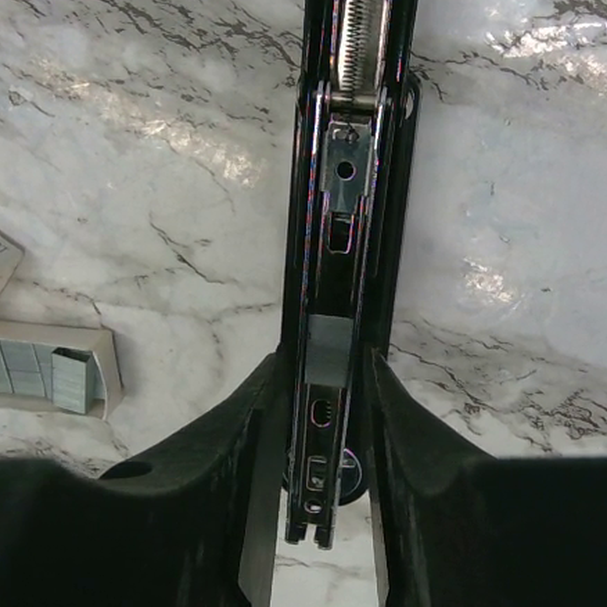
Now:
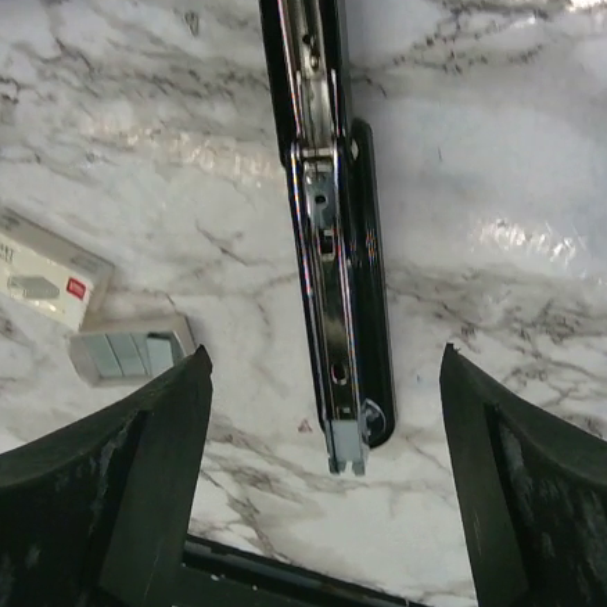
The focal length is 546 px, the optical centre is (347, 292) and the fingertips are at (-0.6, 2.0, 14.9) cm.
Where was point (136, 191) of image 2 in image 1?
[73, 157]
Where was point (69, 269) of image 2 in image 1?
out of view
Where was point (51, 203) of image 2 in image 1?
out of view
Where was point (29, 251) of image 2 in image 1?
out of view
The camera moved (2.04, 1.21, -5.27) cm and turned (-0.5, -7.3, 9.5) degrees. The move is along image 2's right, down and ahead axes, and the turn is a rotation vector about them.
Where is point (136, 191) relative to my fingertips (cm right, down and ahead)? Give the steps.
In image 1: (73, 157)
Lens distortion: small
With the camera's turn undone = (73, 157) rotated by (0.5, 7.3, -9.5) degrees = (137, 199)
Parallax in y = 199 - 191 = 8 px, too small to triangulate
Depth: about 22.3 cm
Right of the camera = (x - centre x) * depth / focal length = (136 - 347) * 22.3 / 546 = -8.6 cm
Down from the camera = (y - centre y) * depth / focal length = (191 - 292) * 22.3 / 546 = -4.1 cm
Offset = (right, down, depth) - fingertips = (-8.6, -4.1, 22.3) - (-0.6, 2.0, 14.9) = (-8.0, -6.1, 7.4) cm
Would closing now pinch that exact spot? no
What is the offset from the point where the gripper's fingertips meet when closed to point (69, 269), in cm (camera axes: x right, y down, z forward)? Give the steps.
In image 1: out of view, so can't triangulate
Depth: about 22.7 cm
Right of the camera = (x - centre x) * depth / focal length = (69 - 347) * 22.7 / 546 = -11.6 cm
Down from the camera = (y - centre y) * depth / focal length = (269 - 292) * 22.7 / 546 = -1.0 cm
Offset = (right, down, depth) - fingertips = (-11.6, -1.0, 22.7) - (-0.6, 2.0, 14.9) = (-11.0, -3.0, 7.8) cm
Would closing now pinch that exact spot? no
